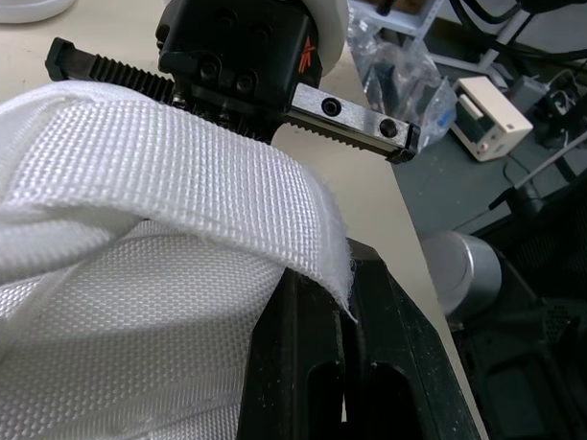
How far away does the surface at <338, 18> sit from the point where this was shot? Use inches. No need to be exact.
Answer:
5
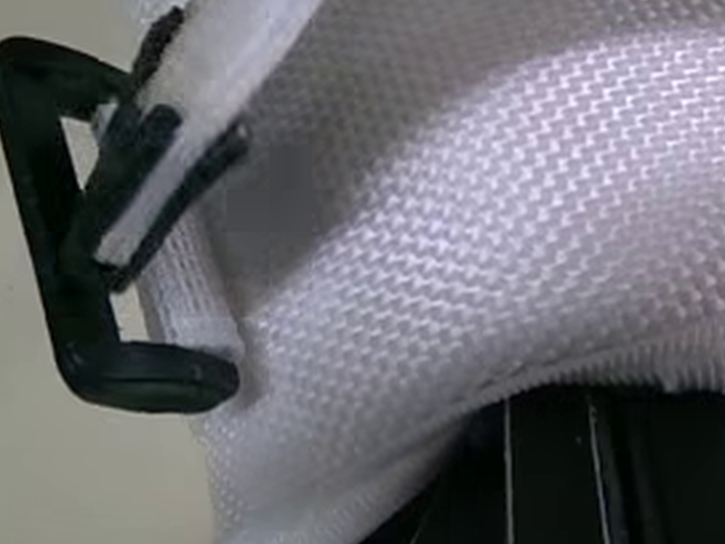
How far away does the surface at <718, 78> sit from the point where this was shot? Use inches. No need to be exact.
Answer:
3
